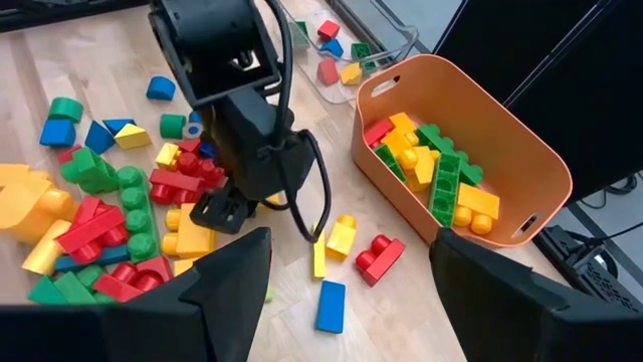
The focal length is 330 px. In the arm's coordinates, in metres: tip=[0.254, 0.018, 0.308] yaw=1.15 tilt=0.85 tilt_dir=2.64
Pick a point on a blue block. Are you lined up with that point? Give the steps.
Blue block: at (329, 322)
Spot straight below the gripper: (307, 321)
Gap right in the image ≈ 0.024 m
Gap up in the image ≈ -0.002 m
Image right, in the arm's axes = (cos(yaw), sin(yaw)) = (cos(1.15), sin(1.15)) = (0.408, 0.913)
Image up, in the arm's axes = (-sin(yaw), cos(yaw)) = (-0.913, 0.408)
Move = gap right × image right + gap up × image up = 0.024 × (0.408, 0.913) + (-0.002) × (-0.913, 0.408) = (0.012, 0.021) m
Goal = tip + move = (0.254, 0.018) + (0.012, 0.021) = (0.266, 0.039) m
Distance to move = √(0.012² + 0.021²) = 0.024 m
Lined up (within 0.02 m)? 0.024 ≥ 0.02, so no
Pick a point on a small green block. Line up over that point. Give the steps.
Small green block: at (45, 295)
Spot straight below the gripper: (307, 321)
Gap right in the image ≈ -0.277 m
Gap up in the image ≈ 0.017 m
Image right, in the arm's axes = (cos(yaw), sin(yaw)) = (cos(1.15), sin(1.15)) = (0.408, 0.913)
Image up, in the arm's axes = (-sin(yaw), cos(yaw)) = (-0.913, 0.408)
Move = gap right × image right + gap up × image up = -0.277 × (0.408, 0.913) + 0.017 × (-0.913, 0.408) = (-0.129, -0.246) m
Goal = tip + move = (0.254, 0.018) + (-0.129, -0.246) = (0.125, -0.228) m
Distance to move = √((-0.129)² + (-0.246)²) = 0.278 m
Already lined up (within 0.02 m)? 0.278 ≥ 0.02, so no
